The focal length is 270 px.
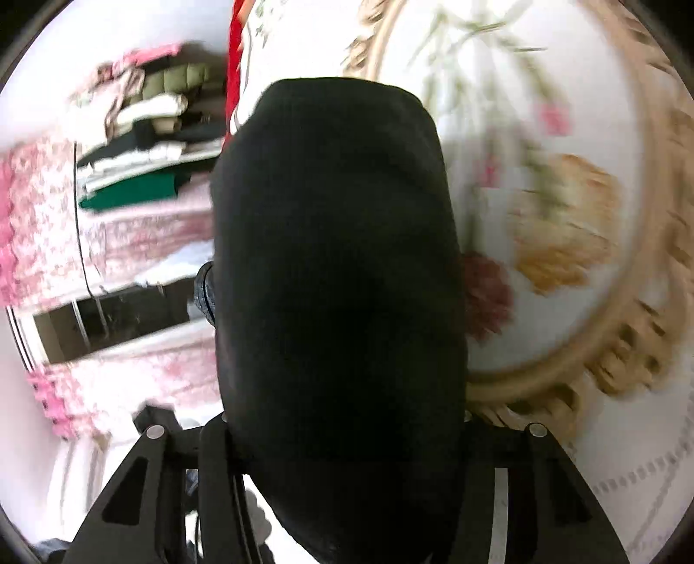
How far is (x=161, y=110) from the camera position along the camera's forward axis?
86.2 cm

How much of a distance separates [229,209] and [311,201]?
2.4 centimetres

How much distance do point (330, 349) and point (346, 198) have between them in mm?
36

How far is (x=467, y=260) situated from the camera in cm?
9.8

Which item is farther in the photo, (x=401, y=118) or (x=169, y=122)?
(x=169, y=122)

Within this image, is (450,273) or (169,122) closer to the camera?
(450,273)

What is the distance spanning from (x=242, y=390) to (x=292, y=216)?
1.87 inches

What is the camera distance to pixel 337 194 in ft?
0.200

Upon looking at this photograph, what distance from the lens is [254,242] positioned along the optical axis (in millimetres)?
64

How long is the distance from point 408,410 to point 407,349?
1.6cm

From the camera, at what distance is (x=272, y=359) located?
0.207 ft

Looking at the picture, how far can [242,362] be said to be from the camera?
0.215ft

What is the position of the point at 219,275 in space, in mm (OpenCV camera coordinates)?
(-34, -5, 70)

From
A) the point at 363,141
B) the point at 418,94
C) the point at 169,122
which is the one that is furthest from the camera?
the point at 169,122

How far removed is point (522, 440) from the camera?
64mm

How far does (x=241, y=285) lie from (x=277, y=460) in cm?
4.9

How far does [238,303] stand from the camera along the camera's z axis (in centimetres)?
6.6

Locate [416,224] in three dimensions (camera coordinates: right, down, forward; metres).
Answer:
(0.019, -0.017, 0.064)

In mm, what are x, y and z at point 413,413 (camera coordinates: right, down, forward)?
(19, 31, 62)

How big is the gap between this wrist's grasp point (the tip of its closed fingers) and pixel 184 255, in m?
1.538

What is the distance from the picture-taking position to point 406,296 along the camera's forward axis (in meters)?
0.064

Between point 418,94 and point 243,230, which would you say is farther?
point 418,94

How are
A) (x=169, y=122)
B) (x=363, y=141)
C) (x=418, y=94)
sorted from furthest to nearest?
(x=169, y=122) > (x=418, y=94) > (x=363, y=141)

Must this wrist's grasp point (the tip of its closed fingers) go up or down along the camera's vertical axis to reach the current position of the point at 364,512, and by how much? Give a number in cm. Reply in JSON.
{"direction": "down", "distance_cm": 2.3}

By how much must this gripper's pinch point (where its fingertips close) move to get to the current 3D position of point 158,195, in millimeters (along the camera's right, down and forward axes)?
(-940, -537, 965)

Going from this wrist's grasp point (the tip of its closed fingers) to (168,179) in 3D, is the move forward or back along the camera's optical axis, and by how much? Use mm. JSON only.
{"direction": "forward", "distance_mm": 978}
